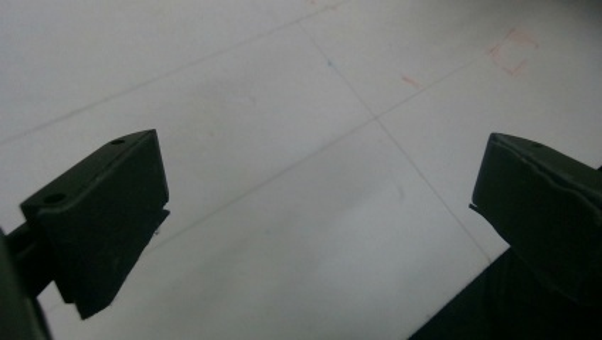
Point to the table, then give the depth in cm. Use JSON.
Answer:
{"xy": [514, 48], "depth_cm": 23.8}

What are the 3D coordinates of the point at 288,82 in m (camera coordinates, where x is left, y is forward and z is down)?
(0.008, 0.201, -0.057)

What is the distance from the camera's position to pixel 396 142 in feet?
0.639

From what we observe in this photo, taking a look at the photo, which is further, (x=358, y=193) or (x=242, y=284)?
(x=358, y=193)

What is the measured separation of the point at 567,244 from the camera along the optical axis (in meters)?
0.061

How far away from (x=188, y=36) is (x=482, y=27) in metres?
0.223

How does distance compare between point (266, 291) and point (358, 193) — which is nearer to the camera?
point (266, 291)

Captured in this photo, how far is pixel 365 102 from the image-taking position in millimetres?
203

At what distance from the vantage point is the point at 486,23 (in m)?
0.244

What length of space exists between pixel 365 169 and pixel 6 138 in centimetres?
19.9

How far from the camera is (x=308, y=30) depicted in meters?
0.219

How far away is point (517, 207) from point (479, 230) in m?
0.122

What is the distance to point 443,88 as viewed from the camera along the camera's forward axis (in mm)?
215

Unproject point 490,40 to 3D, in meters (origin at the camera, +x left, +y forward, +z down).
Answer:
(-0.147, 0.238, -0.101)

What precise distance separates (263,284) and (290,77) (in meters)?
0.128

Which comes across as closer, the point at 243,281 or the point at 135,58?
the point at 243,281

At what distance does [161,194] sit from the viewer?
0.084 meters

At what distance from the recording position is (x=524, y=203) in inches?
2.80
